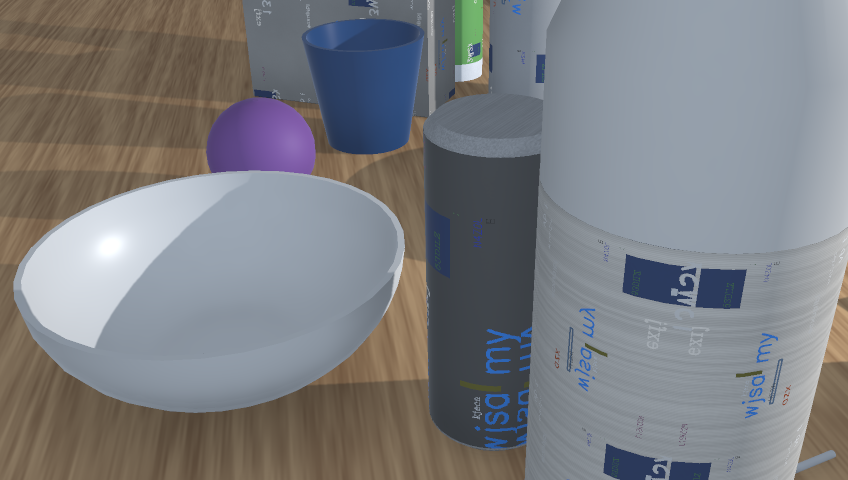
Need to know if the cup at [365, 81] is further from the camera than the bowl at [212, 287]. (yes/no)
Yes
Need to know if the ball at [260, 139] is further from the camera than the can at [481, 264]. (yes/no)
Yes
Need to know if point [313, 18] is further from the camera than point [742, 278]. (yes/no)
Yes
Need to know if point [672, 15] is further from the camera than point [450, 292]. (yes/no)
No
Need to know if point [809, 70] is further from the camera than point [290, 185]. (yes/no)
No
